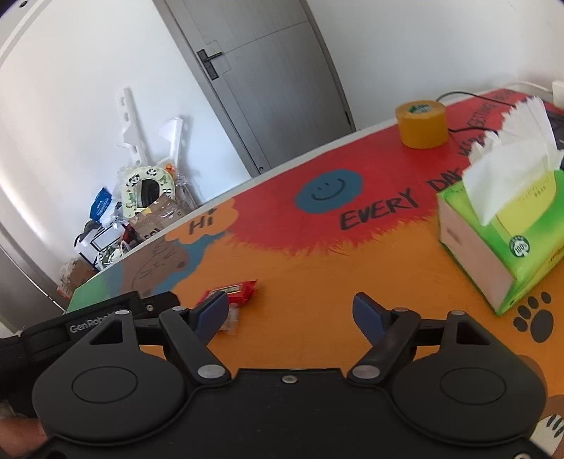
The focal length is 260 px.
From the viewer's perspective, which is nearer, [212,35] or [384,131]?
[384,131]

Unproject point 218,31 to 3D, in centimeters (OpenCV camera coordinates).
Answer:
(-44.3, -125.1, 124.6)

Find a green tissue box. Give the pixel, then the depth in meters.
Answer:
(508, 240), 0.122 meters

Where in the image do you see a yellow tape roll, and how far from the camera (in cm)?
(421, 122), 30.3 cm

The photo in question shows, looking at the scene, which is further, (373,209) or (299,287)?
(373,209)

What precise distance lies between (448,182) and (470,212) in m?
0.135

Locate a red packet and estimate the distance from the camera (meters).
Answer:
[240, 290], 0.250 meters

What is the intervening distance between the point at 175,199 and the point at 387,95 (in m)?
1.372

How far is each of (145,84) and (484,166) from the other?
1845 mm

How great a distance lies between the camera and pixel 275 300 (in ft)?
0.811

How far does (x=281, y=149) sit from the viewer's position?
5.974ft

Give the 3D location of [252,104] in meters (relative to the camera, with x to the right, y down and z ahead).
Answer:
(-0.246, -0.846, 1.591)

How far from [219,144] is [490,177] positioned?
70.00 inches

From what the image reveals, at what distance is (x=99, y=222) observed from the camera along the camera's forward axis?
5.442ft

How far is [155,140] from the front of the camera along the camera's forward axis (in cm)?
156.3

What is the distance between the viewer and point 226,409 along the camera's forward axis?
0.044 meters

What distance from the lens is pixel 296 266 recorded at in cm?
27.0

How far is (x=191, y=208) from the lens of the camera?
1.736 metres

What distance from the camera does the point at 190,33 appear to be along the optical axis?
3.951 feet

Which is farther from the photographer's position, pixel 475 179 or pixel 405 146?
pixel 405 146
